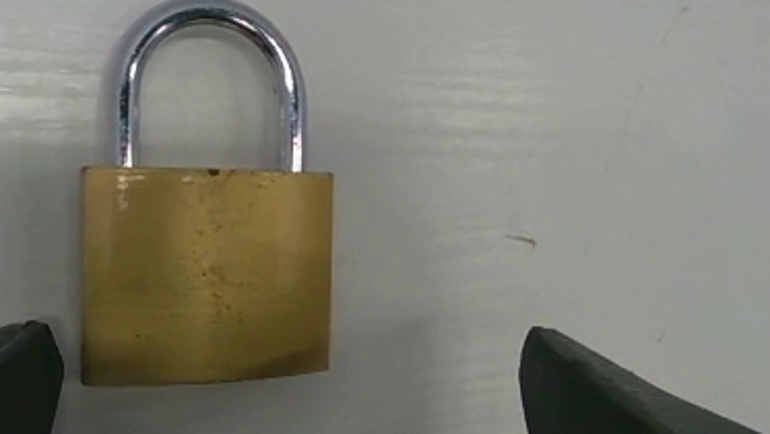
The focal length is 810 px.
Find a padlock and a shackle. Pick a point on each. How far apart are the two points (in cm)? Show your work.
Padlock: pixel (207, 263), depth ≈ 15.0 cm
Shackle: pixel (193, 11), depth ≈ 15.7 cm
Offset across the image ≈ 4.9 cm
Depth offset = 15.7 - 15.0 = 0.7 cm
Distance = sqrt(offset across the image^2 + depth offset^2) = sqrt(4.9^2 + 0.7^2) = 4.9 cm
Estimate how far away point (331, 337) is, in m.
0.175
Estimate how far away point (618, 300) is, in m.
0.203
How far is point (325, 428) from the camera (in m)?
0.176
